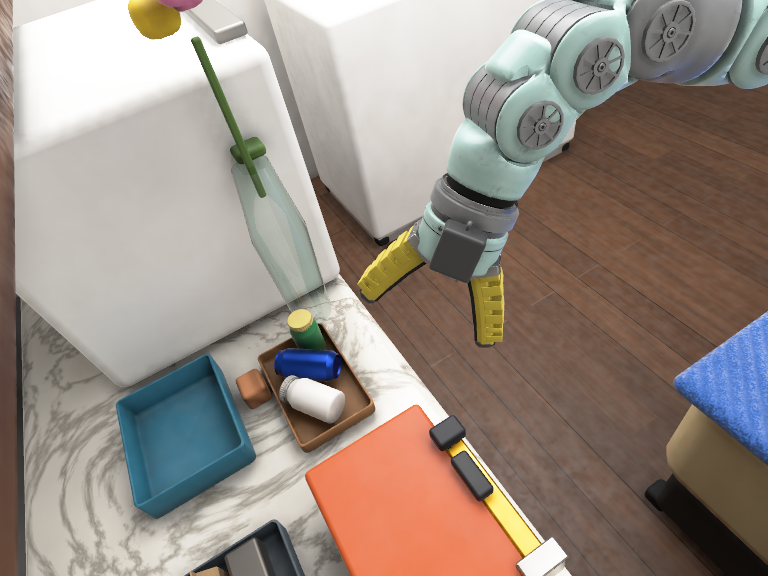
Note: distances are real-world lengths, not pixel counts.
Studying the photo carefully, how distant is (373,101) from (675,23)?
174.9 cm

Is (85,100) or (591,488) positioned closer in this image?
(85,100)

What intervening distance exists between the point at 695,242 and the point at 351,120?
160.4 cm

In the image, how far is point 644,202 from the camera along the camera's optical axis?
2.377 metres

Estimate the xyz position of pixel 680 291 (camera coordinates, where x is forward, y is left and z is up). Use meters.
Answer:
(1.995, -1.223, -0.014)

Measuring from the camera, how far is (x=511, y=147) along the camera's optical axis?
322 mm

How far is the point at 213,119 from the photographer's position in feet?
2.360

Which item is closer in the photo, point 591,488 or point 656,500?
point 656,500

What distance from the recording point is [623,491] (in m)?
1.528

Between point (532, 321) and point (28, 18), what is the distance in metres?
2.357

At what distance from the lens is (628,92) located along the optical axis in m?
3.060

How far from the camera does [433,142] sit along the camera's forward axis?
7.241 feet

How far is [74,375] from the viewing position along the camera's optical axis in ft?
3.285

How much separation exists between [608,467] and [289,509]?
124.1 cm

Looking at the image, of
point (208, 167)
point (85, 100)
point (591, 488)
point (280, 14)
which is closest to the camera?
point (85, 100)

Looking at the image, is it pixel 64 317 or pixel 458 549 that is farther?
pixel 64 317

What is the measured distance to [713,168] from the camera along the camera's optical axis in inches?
96.81

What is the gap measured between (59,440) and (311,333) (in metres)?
0.514

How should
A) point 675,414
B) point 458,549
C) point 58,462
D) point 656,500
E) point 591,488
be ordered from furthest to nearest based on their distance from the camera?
1. point 675,414
2. point 591,488
3. point 656,500
4. point 58,462
5. point 458,549

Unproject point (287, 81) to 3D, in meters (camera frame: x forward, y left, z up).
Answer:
(2.567, 0.512, 1.096)

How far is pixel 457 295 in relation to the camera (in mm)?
2177

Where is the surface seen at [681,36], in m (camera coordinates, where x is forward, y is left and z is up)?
(0.302, -0.186, 0.157)

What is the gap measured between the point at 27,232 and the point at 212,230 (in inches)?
10.07
